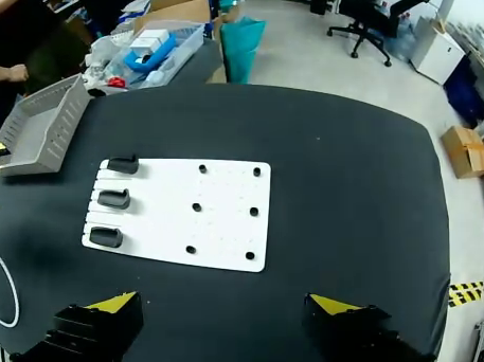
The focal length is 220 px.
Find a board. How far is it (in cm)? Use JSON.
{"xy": [218, 204], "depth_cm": 31.7}
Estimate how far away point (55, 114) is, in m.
0.332
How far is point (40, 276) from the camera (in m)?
0.329
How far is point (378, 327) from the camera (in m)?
0.064
